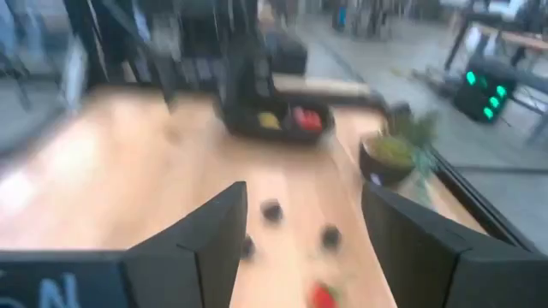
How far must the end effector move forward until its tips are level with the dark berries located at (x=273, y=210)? About 241 millimetres
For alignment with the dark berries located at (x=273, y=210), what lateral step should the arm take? 11 millimetres left
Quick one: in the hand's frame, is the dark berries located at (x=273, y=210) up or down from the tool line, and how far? 156 millimetres down
